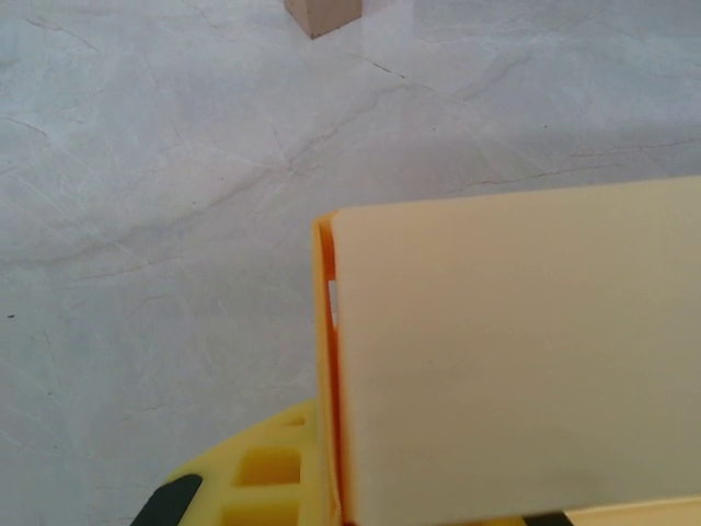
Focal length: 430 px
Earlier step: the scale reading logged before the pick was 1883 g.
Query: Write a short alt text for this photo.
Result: A cream-colored panel with an orange-yellow edge sits by a yellow gripper above a pale, marble-patterned surface.
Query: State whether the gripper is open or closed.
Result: I can't tell for certain, because the pale panel hides much of the gripper.
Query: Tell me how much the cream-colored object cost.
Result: Can't tell from the photo.
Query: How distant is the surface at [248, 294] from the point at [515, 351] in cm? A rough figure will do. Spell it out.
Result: Twelve centimetres
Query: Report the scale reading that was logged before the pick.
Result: The scale reading logged before the pick was 1883 g.
